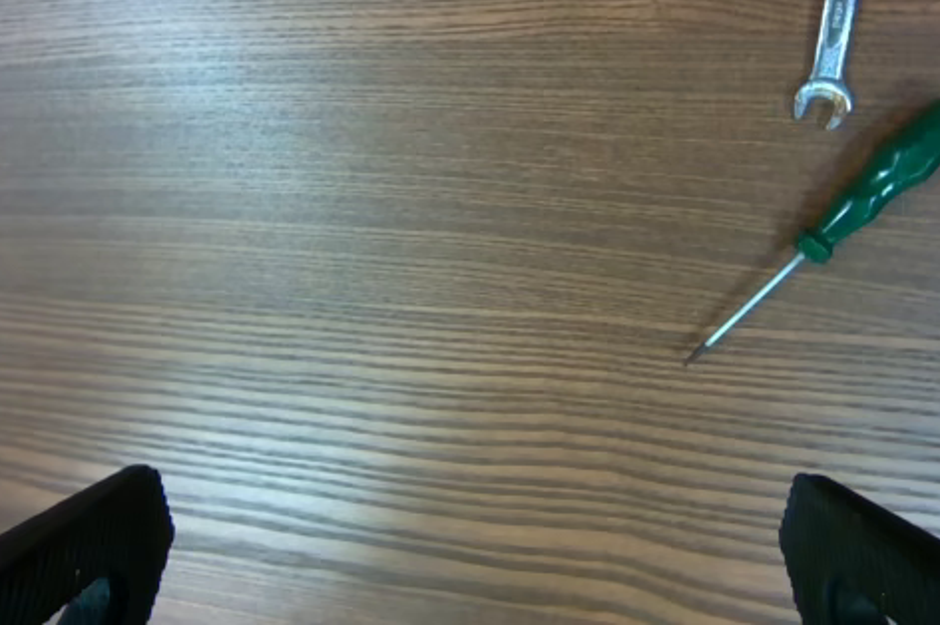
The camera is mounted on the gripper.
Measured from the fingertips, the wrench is 22.5 centimetres away.
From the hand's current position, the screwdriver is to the right.
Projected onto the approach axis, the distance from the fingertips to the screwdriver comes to 15.6 centimetres.
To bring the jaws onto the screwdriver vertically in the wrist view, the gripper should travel 1.7 centimetres up.
